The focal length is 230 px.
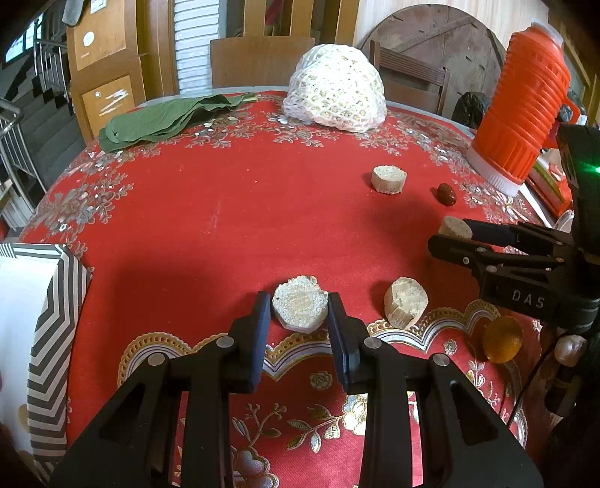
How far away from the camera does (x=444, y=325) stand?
127 millimetres

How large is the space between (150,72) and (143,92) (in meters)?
0.089

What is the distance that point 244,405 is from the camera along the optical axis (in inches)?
3.68

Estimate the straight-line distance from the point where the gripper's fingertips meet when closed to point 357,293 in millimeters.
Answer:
40

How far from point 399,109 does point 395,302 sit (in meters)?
0.504

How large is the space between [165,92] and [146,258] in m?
0.933

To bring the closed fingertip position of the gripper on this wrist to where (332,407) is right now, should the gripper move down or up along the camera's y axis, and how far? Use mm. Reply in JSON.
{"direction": "down", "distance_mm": 48}

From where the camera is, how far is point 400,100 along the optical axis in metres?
0.741

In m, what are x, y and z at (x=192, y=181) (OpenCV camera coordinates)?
(-0.098, -0.059, 0.194)

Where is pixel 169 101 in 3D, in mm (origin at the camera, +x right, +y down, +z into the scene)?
(-198, -224, 267)

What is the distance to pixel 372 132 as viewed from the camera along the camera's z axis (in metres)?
0.303

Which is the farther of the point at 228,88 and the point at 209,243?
the point at 228,88

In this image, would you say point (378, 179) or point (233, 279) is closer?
point (233, 279)

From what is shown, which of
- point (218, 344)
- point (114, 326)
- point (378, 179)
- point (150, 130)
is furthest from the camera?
point (150, 130)

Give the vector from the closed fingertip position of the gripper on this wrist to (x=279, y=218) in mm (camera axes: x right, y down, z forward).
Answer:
(-13, -55, 43)

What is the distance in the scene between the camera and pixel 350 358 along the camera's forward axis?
74 mm

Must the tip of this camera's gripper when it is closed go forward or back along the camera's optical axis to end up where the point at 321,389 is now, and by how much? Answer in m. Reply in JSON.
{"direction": "back", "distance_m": 0.028}

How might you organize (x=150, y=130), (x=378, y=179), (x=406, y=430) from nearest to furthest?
1. (x=406, y=430)
2. (x=378, y=179)
3. (x=150, y=130)

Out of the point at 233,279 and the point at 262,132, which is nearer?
the point at 233,279

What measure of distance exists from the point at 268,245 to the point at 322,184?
0.084m

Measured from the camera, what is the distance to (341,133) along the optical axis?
0.923 ft

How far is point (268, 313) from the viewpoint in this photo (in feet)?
0.359

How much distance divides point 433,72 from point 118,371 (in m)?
1.192

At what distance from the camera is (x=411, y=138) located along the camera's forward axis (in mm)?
312

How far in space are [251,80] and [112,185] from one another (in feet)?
2.512

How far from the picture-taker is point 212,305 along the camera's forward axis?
4.97 inches

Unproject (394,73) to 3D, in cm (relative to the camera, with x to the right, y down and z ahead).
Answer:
(39.4, -69.7, 68.5)
